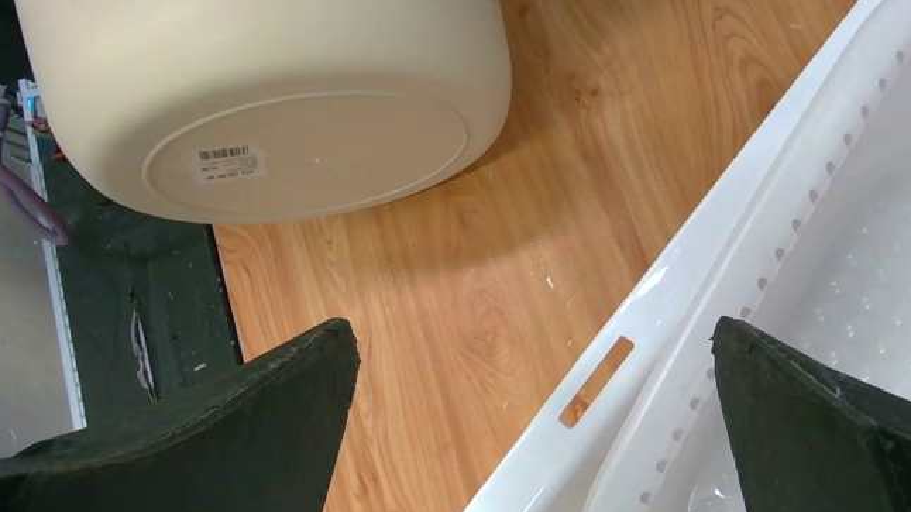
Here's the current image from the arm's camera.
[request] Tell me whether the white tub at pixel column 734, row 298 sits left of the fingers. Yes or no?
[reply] No.
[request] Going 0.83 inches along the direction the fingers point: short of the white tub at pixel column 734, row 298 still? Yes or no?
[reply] Yes.
